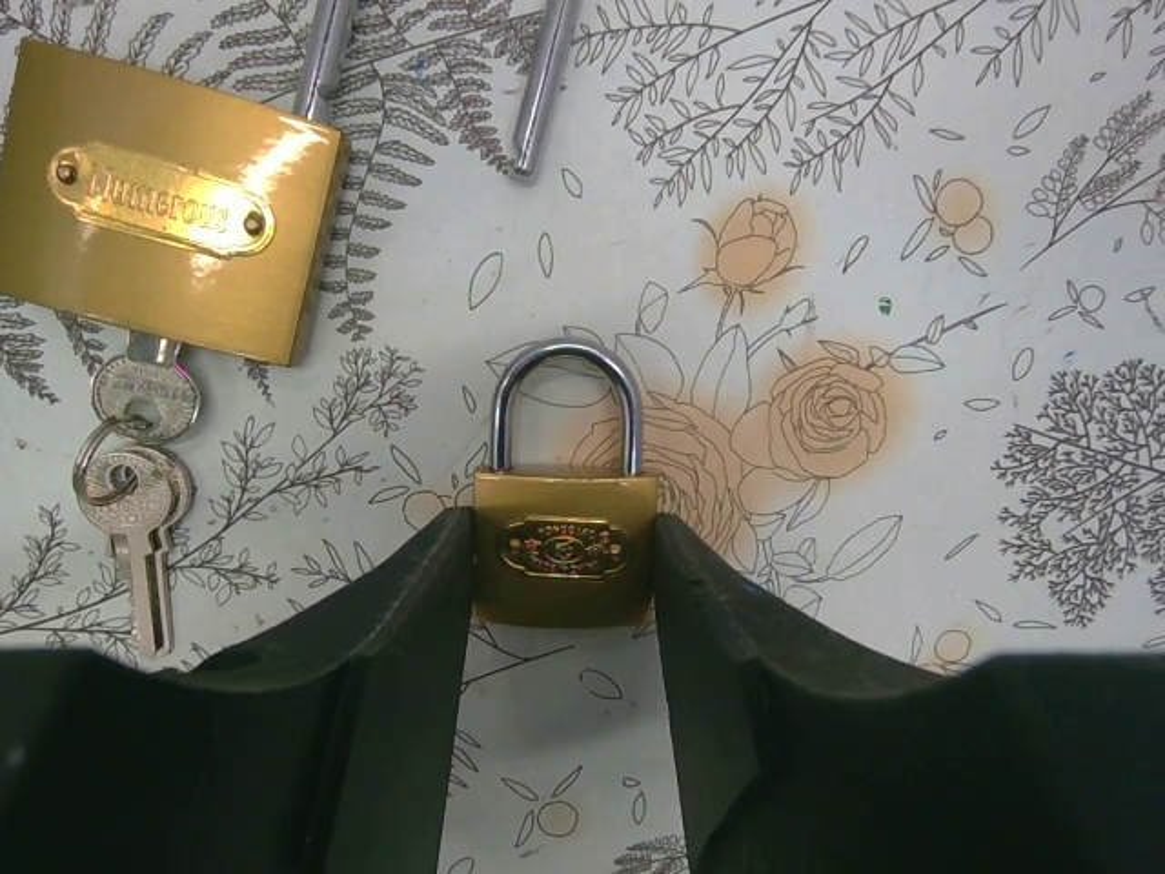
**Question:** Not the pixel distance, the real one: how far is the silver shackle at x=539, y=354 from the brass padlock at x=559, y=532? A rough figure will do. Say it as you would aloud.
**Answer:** four centimetres

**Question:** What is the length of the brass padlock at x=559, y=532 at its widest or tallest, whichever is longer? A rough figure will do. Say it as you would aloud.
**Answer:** six centimetres

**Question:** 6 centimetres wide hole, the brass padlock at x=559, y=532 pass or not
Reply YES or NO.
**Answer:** YES

